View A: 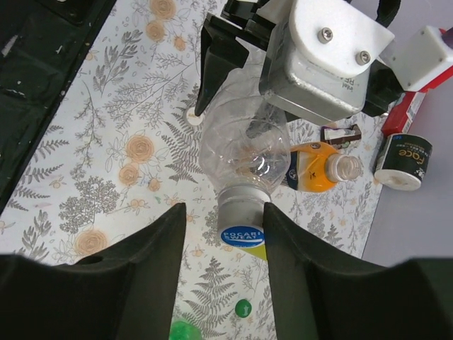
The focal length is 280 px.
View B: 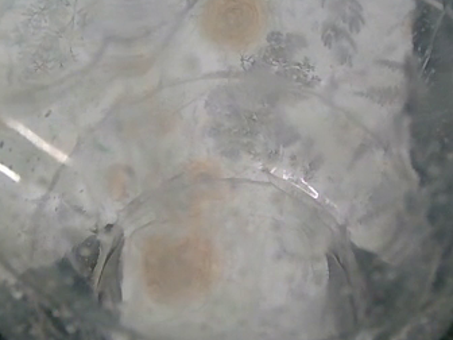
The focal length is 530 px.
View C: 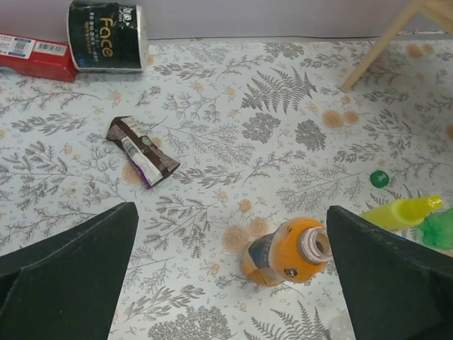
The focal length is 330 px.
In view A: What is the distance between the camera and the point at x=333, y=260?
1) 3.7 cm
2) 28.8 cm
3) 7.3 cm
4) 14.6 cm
3
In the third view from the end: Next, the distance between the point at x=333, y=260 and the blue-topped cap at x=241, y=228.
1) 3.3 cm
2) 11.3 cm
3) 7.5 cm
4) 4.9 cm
3
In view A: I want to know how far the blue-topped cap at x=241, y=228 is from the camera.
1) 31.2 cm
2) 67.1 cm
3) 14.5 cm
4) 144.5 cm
3
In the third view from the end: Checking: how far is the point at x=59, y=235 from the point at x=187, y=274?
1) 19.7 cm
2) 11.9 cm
1
